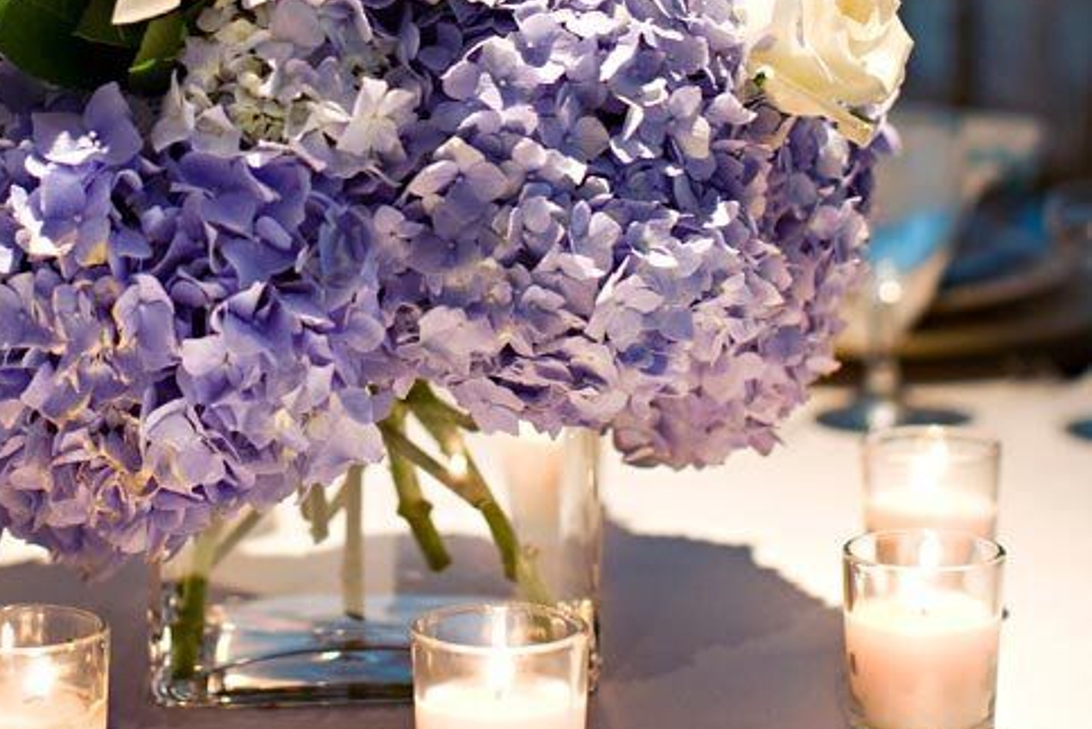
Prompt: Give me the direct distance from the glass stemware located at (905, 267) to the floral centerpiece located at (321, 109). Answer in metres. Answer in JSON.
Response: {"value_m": 0.60}

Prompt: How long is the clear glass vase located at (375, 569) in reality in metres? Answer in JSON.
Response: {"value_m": 0.15}

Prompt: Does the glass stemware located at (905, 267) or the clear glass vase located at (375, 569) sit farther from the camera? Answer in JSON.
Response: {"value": "glass stemware"}

